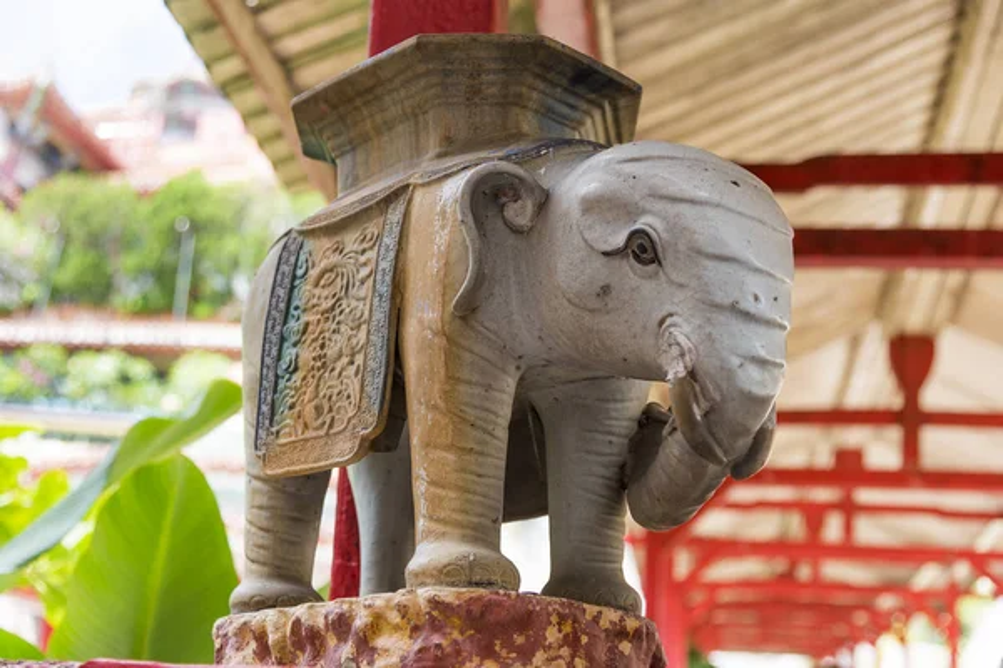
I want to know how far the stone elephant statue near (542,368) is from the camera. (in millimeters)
Roughly 1608 millimeters from the viewpoint.

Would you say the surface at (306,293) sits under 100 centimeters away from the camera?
No.

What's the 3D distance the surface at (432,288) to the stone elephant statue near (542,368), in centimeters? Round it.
Somewhere around 11 centimeters.

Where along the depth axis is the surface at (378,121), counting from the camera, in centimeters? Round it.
174 centimeters.

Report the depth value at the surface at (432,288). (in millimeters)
The depth is 1575 millimeters.

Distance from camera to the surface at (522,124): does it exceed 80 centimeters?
Yes.

